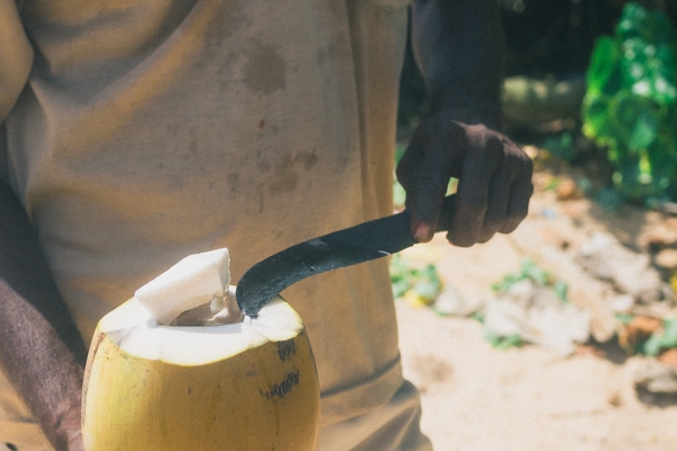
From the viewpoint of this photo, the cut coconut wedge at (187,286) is 42.7in away.
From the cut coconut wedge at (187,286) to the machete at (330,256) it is 6.2in.
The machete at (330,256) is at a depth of 46.6in.
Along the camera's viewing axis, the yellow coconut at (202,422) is 42.4in out.
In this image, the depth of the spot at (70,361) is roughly 48.6in.
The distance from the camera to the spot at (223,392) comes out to 42.2in.
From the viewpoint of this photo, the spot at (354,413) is 54.2in away.
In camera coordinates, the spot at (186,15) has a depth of 49.2in.
